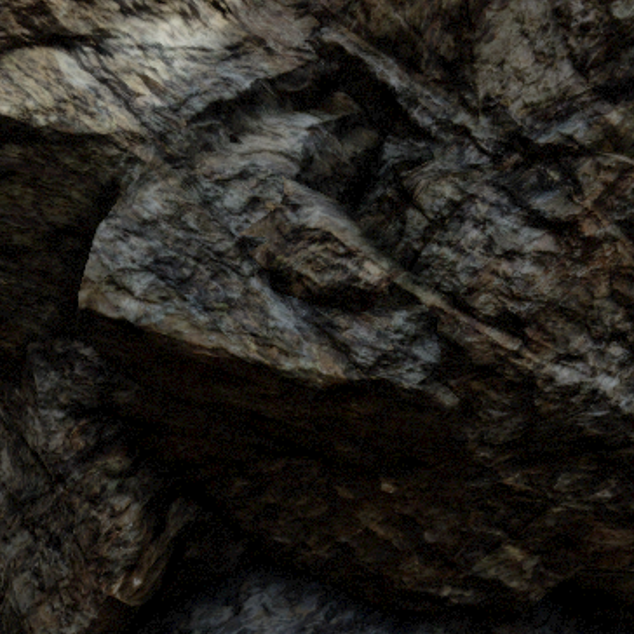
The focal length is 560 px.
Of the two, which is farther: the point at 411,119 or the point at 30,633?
the point at 30,633

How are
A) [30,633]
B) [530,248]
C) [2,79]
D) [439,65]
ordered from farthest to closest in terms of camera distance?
[30,633] > [439,65] > [2,79] > [530,248]

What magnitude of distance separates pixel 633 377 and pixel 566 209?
0.80 m

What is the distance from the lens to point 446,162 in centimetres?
250

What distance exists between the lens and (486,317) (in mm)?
2218

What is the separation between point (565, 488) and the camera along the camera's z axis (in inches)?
103

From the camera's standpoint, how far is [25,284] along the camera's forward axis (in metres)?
2.76

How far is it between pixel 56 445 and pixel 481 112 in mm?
2560

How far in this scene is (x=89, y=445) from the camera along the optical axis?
2830 mm

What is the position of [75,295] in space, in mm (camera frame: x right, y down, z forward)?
(-1123, -87, 2748)

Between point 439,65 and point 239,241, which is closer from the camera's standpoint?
point 239,241

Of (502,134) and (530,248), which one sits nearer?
(530,248)

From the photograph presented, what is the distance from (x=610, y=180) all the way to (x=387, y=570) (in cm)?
225

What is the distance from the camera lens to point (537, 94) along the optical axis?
7.85ft

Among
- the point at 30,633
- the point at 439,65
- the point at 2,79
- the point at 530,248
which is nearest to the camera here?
the point at 530,248

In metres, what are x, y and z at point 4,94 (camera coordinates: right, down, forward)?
(-1.22, -0.86, 2.41)

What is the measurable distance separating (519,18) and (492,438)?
1.79 m

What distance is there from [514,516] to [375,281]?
4.86ft

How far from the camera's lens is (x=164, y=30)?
254 cm

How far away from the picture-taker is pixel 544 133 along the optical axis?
93.5 inches

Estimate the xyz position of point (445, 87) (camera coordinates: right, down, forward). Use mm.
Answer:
(584, -1011, 2576)

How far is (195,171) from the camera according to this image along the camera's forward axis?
239 centimetres

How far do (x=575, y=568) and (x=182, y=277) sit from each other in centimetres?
260
